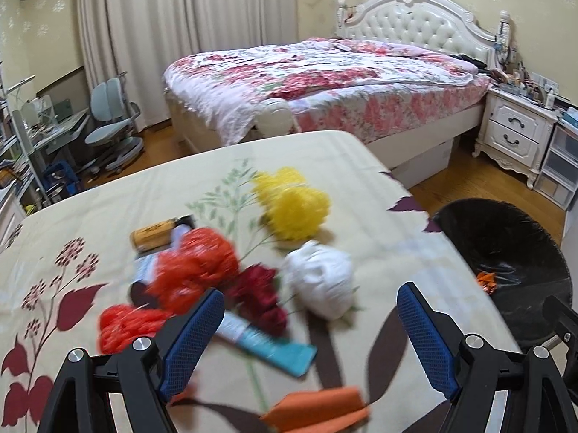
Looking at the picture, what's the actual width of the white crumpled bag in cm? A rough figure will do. Side to side, the width of the white crumpled bag is about 5 centimeters.
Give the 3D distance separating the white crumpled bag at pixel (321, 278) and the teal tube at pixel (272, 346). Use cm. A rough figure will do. The actual distance between the white crumpled bag and the teal tube is close to 6 centimeters.
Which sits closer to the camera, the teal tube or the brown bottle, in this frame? Looking at the teal tube and the brown bottle, the camera sits closer to the teal tube.
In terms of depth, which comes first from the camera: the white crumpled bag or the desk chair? In the depth comparison of the white crumpled bag and the desk chair, the closer one is the white crumpled bag.
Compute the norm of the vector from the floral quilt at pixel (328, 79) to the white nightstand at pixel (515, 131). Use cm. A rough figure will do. The segment joining the floral quilt and the white nightstand has a length of 141 centimeters.
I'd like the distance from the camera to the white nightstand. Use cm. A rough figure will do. The white nightstand is at a depth of 125 centimeters.
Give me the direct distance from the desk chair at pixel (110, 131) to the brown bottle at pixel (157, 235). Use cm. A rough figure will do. In the real scene, the desk chair and the brown bottle are separated by 218 centimeters, point to point.
